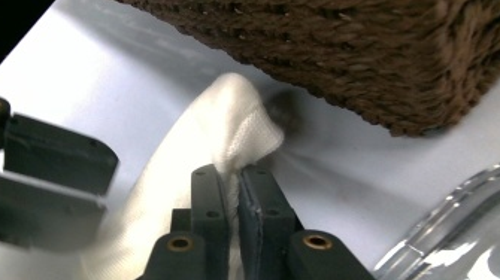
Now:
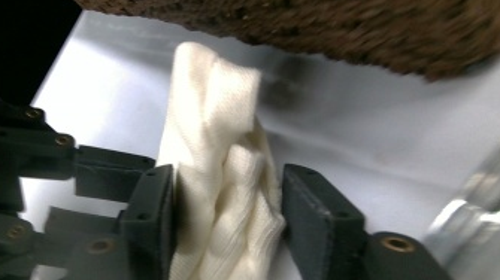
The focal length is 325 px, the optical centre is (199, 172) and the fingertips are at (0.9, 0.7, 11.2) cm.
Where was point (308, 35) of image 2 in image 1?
[298, 69]
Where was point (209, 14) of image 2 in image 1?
[207, 25]
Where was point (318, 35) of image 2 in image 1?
[308, 72]
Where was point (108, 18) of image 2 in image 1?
out of view
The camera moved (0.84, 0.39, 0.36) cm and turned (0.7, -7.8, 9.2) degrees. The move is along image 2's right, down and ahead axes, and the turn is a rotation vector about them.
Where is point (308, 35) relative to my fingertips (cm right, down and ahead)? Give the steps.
Same point in image 1: (298, 69)
Lens distortion: small
Corrected for the turn = (298, 69) rotated by (-0.7, 7.8, -9.2) degrees = (329, 50)
Disparity in x = 329 - 308 = 21 px
Pixels from centre = 329 - 199 = 130 px
Depth = (focal length * move right - pixels from centre * move ahead) / disparity = (325 * 0.84 - 130 * 0.36) / 21 = (273 - 46.8) / 21 = 226.2 / 21 = 10.8 cm
Right of the camera = (x - centre x) * depth / focal length = (308 - 199) * 10.8 / 325 = 3.6 cm
Down from the camera = (y - centre y) * depth / focal length = (35 - 172) * 10.8 / 325 = -4.6 cm
Offset = (right, down, depth) - fingertips = (3.6, -4.6, 10.8) - (0.9, 0.7, 11.2) = (2.7, -5.3, -0.4) cm
Between the fingers? no
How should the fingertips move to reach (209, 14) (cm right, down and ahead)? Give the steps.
Same point in image 1: (207, 25)
Lens distortion: small
Corrected for the turn = (207, 25) rotated by (-0.7, 7.8, -9.2) degrees = (228, 26)
Disparity in x = 228 - 209 = 19 px
Pixels from centre = 228 - 199 = 29 px
Depth = (focal length * move right - pixels from centre * move ahead) / disparity = (325 * 0.84 - 29 * 0.36) / 19 = (273 - 10.44) / 19 = 262.56 / 19 = 13.8 cm
Right of the camera = (x - centre x) * depth / focal length = (209 - 199) * 13.8 / 325 = 0.4 cm
Down from the camera = (y - centre y) * depth / focal length = (14 - 172) * 13.8 / 325 = -6.7 cm
Offset = (right, down, depth) - fingertips = (0.4, -6.7, 13.8) - (0.9, 0.7, 11.2) = (-0.5, -7.4, 2.6) cm
Between the fingers? no
